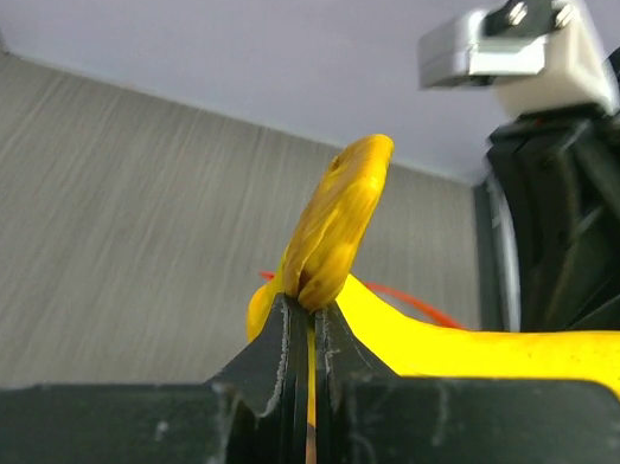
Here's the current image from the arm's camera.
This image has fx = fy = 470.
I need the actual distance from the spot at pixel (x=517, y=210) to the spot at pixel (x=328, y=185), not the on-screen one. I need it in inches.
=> 4.8 in
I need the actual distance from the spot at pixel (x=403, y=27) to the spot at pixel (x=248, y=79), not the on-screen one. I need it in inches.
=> 8.4 in
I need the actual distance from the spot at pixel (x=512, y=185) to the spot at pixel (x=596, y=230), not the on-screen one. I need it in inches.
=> 1.6 in
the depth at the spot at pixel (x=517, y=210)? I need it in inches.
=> 8.5 in
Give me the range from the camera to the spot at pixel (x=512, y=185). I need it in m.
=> 0.214 m
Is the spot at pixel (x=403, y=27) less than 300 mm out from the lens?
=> No
